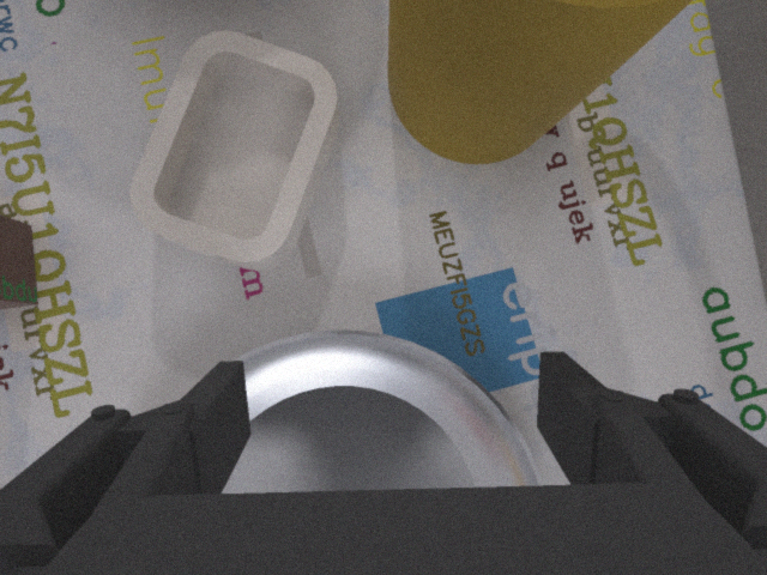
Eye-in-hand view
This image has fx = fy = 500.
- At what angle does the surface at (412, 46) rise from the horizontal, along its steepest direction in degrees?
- approximately 87°
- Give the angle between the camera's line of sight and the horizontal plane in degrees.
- approximately 83°
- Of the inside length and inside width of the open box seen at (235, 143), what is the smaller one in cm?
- approximately 4 cm
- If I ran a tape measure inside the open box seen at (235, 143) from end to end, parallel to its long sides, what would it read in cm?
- approximately 6 cm
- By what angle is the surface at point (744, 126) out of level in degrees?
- approximately 90°
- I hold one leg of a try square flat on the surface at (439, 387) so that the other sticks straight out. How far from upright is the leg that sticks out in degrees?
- approximately 28°
